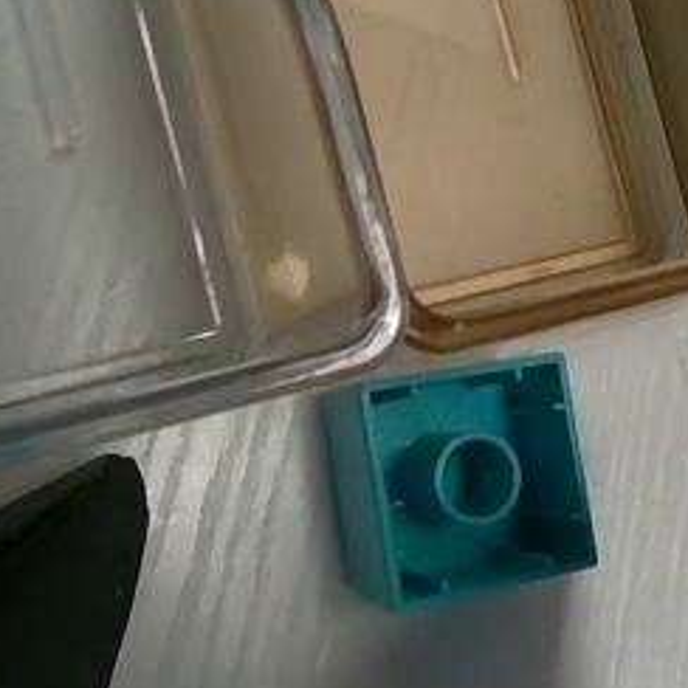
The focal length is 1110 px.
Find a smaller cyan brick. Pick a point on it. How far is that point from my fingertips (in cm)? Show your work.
Where the fingertips would meet: pixel (427, 486), depth ≈ 14.9 cm
Smaller cyan brick: pixel (458, 461), depth ≈ 16.0 cm
Ahead = object depth − fingertip depth = 16.0 − 14.9 = 1.1 cm
Right of the fingertips ≈ 0.4 cm
Down from the fingertips ≈ -0.2 cm
Distance = √(ahead² + right² + down²) = √(1.1² + 0.4² + (-0.2)²) = 1.2 cm
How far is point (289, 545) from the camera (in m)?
0.167
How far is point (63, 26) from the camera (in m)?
0.159
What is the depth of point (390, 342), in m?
0.101
